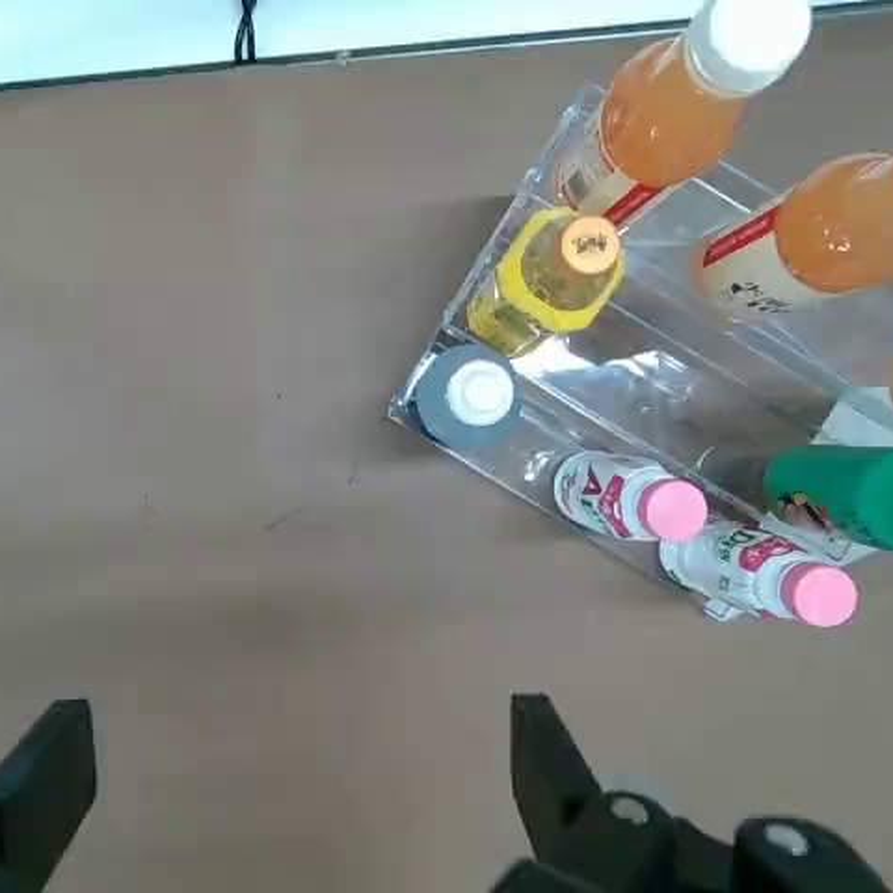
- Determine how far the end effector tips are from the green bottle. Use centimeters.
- About 43.1 cm.
